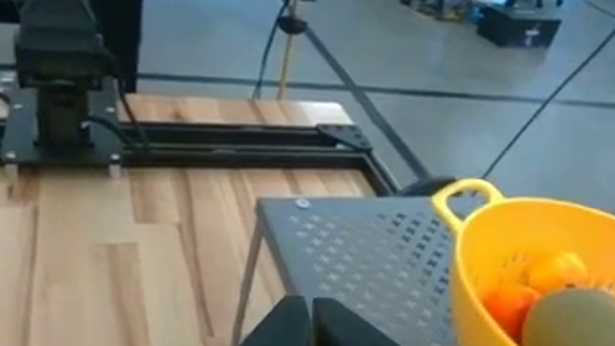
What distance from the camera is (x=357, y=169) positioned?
2.505ft

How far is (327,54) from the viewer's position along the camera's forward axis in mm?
3558

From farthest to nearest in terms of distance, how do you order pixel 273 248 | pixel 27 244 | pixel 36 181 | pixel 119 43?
1. pixel 119 43
2. pixel 36 181
3. pixel 27 244
4. pixel 273 248

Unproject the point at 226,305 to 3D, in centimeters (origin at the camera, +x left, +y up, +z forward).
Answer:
(7.3, -12.0, 51.4)

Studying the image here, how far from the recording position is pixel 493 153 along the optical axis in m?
2.91

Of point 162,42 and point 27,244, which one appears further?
point 162,42

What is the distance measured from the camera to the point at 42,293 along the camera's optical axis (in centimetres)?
47.6

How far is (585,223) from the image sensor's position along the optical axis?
1.093 feet

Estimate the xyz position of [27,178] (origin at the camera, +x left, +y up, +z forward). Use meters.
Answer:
(0.300, -0.005, 0.602)

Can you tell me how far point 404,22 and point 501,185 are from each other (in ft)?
7.00

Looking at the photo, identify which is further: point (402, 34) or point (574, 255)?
point (402, 34)

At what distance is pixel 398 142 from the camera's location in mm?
2791

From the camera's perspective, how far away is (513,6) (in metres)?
4.54

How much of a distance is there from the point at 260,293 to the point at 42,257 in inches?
8.04

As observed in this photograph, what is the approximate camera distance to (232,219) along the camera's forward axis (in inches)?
24.50

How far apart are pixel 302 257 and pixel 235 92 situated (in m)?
2.57

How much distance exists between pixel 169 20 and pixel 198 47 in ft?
1.26

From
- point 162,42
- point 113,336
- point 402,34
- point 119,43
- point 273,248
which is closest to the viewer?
point 273,248

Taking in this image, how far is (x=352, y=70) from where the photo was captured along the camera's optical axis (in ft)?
11.22

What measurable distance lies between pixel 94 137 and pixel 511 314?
0.51m

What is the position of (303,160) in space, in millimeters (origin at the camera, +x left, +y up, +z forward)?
(6, 15, 740)

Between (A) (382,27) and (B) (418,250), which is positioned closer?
(B) (418,250)

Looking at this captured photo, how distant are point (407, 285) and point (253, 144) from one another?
42.6cm
